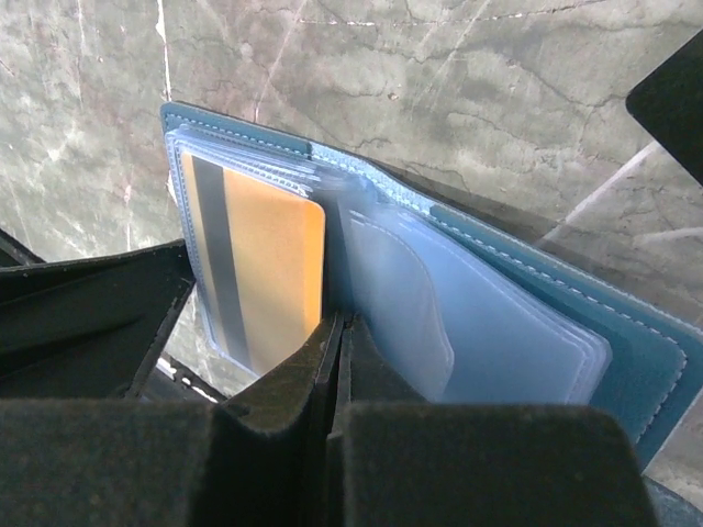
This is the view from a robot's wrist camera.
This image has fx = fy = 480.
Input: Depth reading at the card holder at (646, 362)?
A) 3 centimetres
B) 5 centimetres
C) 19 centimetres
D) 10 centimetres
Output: D
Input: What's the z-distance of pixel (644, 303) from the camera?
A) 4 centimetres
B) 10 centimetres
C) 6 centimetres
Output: B
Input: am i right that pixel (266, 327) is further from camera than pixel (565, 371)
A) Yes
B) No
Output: A
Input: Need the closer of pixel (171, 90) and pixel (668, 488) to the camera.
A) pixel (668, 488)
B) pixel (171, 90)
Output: A
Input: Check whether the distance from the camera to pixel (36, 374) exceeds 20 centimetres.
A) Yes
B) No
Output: B
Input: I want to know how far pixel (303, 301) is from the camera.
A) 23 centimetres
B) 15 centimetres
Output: B
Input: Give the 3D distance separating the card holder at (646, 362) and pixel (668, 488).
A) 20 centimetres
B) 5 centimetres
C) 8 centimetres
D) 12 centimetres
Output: B
